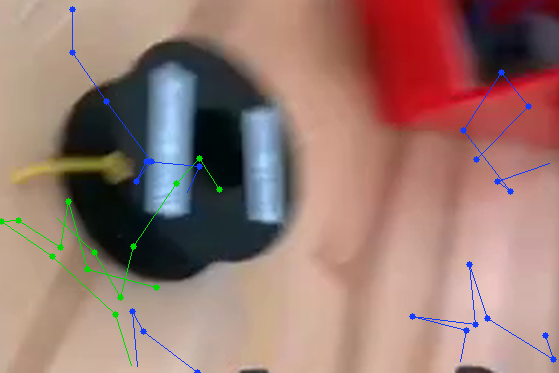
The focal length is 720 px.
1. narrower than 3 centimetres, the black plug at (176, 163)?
no
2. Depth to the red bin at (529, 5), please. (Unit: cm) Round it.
roughly 39 centimetres
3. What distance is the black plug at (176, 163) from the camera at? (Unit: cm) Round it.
roughly 20 centimetres
